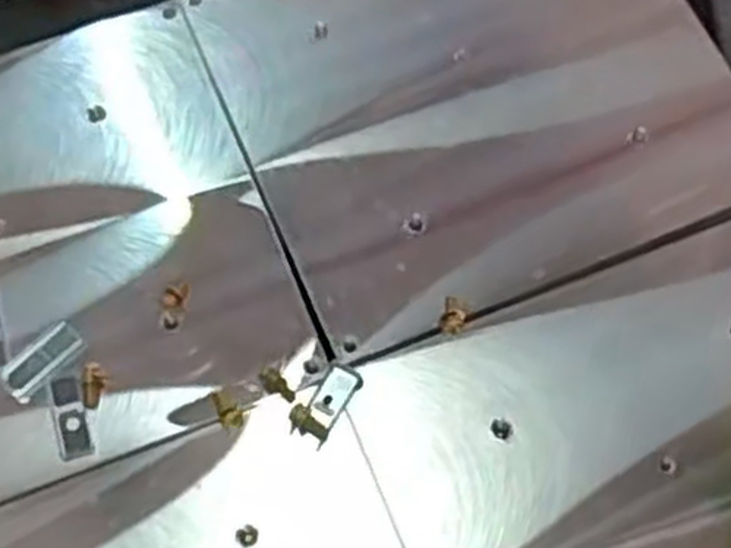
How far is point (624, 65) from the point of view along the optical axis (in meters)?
0.347

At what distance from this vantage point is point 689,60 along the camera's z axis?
1.125ft

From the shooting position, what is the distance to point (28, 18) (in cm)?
43.3

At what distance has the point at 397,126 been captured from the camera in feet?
1.141

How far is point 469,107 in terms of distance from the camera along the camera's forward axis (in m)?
0.348
